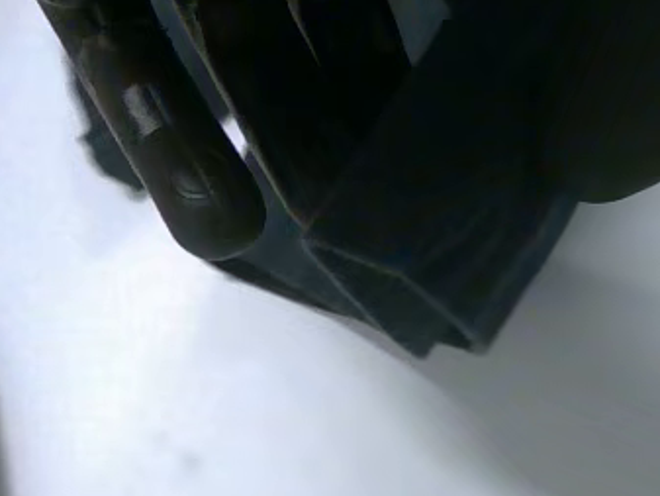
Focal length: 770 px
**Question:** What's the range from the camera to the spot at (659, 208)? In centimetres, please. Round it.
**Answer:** 24 cm

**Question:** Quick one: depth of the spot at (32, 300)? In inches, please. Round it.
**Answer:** 17 in

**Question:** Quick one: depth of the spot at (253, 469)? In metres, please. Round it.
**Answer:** 0.29 m

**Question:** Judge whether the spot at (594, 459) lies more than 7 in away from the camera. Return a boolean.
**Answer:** true

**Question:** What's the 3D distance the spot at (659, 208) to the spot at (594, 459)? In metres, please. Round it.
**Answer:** 0.08 m

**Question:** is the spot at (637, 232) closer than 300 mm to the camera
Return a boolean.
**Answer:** true

